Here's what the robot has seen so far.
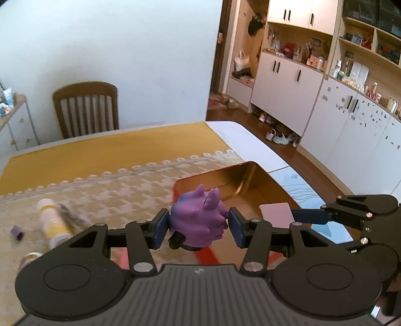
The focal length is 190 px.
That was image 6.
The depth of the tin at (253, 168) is 14.7 inches.
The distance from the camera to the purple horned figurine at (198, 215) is 5.0 inches.
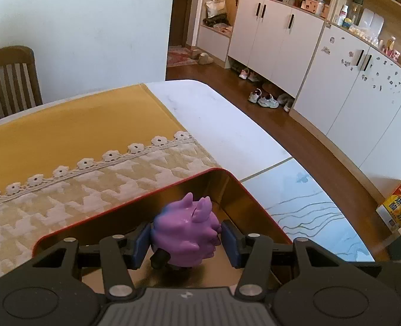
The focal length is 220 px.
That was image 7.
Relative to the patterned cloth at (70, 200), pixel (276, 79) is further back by 66.2 inches.
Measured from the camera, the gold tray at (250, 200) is 7.3 inches away.
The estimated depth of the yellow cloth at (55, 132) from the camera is 10.9 inches.
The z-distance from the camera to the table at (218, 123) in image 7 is 14.1 inches.
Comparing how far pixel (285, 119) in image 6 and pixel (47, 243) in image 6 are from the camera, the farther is pixel (285, 119) in image 6.
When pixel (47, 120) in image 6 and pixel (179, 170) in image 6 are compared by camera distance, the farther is pixel (47, 120) in image 6.
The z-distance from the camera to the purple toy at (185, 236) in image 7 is 4.9 inches.
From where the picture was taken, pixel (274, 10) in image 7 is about 62.1 inches away.
